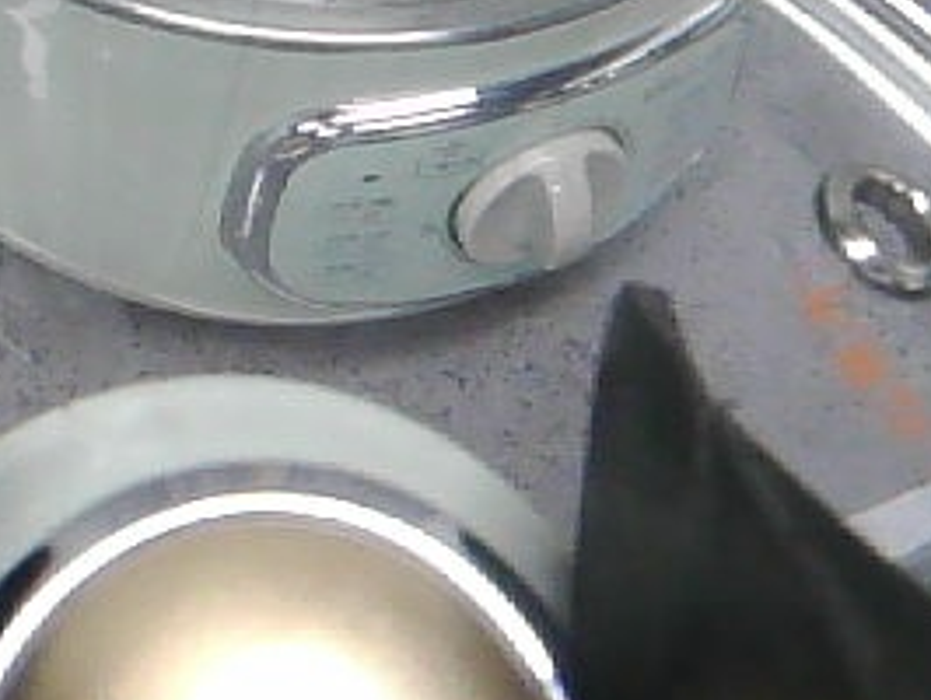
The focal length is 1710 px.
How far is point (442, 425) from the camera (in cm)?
41.6
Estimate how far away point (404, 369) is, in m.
0.425
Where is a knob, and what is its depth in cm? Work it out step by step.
Position in the image: (537, 208)
Edge pixels: (463, 247), (625, 166)
Size in pixels = sqrt((625 - 463)^2 + (247 - 166)^2) = 181 px
Real size: about 3.8 cm
Depth = focal length * real size / size in pixels = 1710 * 3.8 / 181 = 35.9 cm
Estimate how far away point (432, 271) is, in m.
0.369
